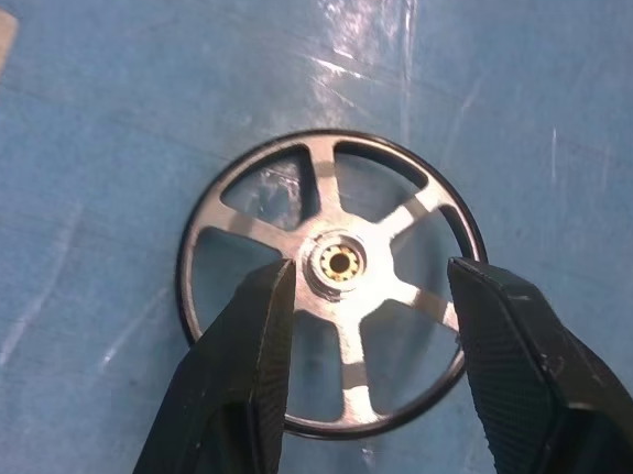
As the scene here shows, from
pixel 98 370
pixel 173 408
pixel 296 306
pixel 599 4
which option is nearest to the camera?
pixel 173 408

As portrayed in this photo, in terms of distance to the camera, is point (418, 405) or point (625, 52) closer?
point (418, 405)

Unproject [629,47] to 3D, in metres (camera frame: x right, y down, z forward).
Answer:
(0.129, -0.078, 0.172)

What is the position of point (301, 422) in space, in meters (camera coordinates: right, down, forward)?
(-0.004, 0.054, 0.124)

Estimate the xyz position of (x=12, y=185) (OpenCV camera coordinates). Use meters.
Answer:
(-0.100, -0.017, 0.142)

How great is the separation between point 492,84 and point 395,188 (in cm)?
5.9

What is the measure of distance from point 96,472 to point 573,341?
0.499 feet

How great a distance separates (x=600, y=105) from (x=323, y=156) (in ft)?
0.399

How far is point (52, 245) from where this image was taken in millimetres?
143

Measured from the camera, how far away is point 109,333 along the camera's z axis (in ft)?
0.476

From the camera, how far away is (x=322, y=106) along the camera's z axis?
0.505ft

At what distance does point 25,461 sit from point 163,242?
0.279 ft

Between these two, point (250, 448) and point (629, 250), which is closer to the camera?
point (250, 448)

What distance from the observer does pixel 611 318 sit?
173 mm

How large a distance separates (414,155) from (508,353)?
88mm

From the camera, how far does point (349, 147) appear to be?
141 millimetres

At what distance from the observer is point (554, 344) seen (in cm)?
6.7

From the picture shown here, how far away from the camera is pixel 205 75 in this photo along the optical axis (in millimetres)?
150

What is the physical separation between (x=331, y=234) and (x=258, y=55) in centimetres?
7.3

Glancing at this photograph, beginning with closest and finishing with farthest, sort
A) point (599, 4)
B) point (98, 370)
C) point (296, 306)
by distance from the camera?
point (296, 306), point (98, 370), point (599, 4)

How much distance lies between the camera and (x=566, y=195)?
16.8 centimetres

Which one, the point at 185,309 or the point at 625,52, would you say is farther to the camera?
the point at 625,52

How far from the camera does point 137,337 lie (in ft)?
0.479
